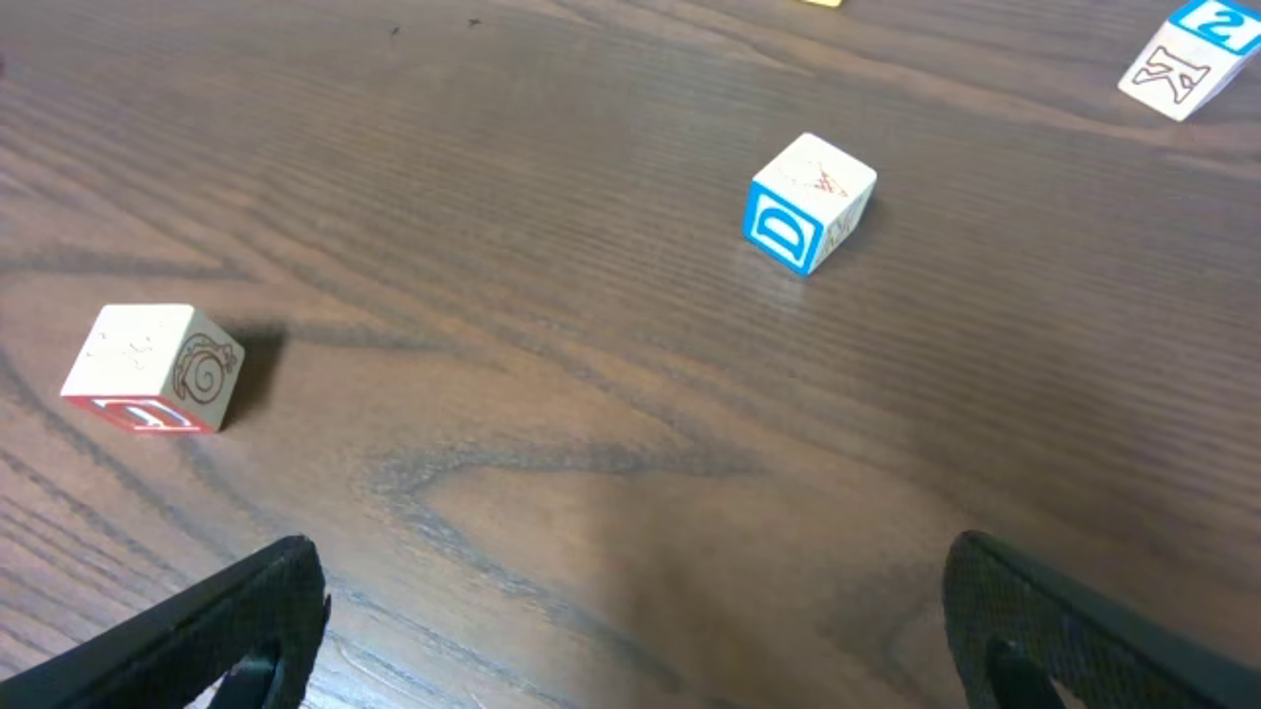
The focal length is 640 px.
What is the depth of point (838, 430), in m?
0.20
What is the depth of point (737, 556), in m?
0.18
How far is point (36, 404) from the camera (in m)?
0.21
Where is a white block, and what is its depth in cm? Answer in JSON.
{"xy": [812, 188], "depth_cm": 20.8}
